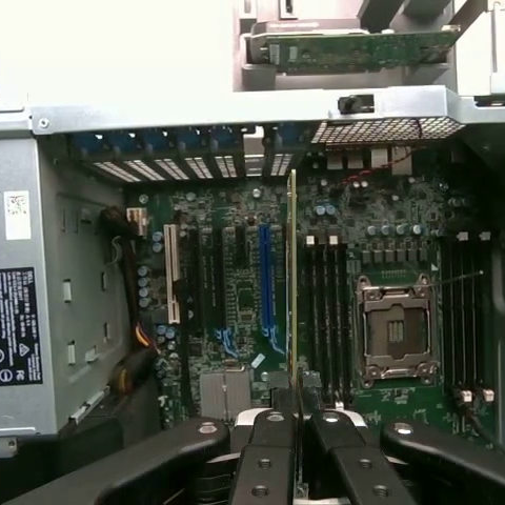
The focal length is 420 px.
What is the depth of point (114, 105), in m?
0.218
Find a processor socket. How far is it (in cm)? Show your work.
Position in the image: (395, 339)
Endpoints: (393, 287), (399, 376)
Apparent span = √((399 − 393)² + (376 − 287)²) = 89 px
Physical span ≈ 8.1 cm
Depth = focal length × physical span / apparent span = 420 × 8.1 / 89 = 38.2 cm
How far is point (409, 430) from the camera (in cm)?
10.0
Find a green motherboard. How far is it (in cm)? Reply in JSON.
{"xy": [374, 247], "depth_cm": 37.5}
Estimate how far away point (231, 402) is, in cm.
36.7
